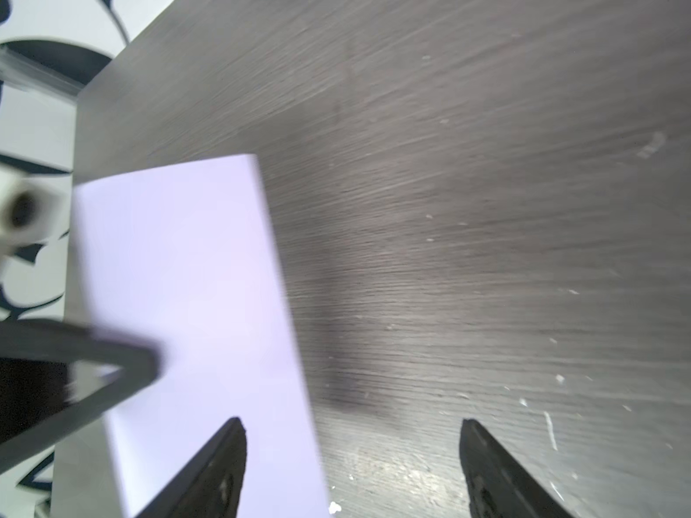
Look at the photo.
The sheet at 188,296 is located 5.1 inches from the end effector's fingertips.
